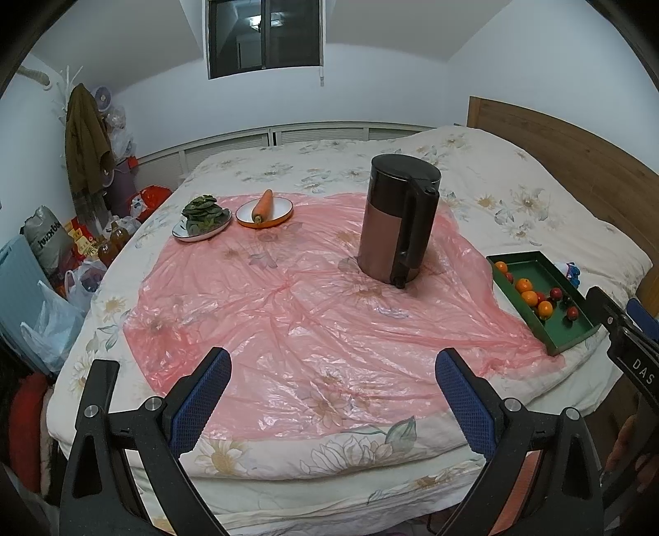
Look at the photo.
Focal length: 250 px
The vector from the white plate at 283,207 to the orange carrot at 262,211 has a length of 88 millimetres.
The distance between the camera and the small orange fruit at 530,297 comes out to 406 millimetres.
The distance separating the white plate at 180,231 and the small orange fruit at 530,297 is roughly 935 millimetres.
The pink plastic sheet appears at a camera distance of 370 millimetres.
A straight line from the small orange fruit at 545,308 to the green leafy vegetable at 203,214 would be 881 millimetres long.
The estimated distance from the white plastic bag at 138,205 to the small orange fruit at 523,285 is 2340 millimetres.
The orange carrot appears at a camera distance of 660 millimetres.
